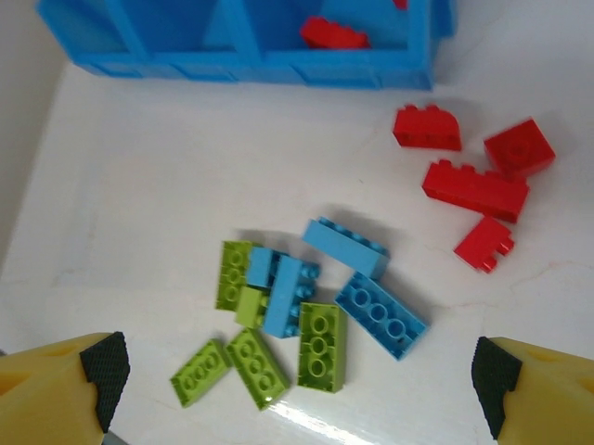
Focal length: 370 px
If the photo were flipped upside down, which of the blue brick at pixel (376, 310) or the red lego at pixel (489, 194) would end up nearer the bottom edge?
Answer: The red lego.
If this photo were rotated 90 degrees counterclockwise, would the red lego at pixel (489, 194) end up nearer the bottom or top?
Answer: Top.
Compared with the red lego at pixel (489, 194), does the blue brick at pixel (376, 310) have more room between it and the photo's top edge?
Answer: Yes.
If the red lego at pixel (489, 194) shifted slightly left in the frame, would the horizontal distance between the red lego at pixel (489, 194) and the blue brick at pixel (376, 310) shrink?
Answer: Yes.
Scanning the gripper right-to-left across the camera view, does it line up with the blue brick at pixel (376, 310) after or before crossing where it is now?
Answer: Before.
